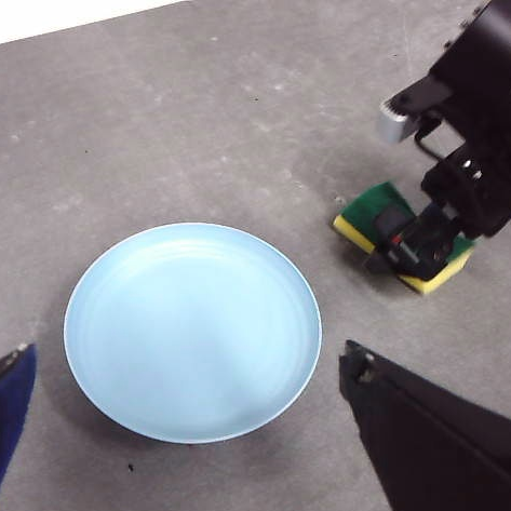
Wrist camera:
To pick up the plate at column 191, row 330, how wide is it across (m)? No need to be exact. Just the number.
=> 0.20
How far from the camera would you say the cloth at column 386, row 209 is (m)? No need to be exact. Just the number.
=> 0.40
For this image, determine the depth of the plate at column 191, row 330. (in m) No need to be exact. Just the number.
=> 0.40
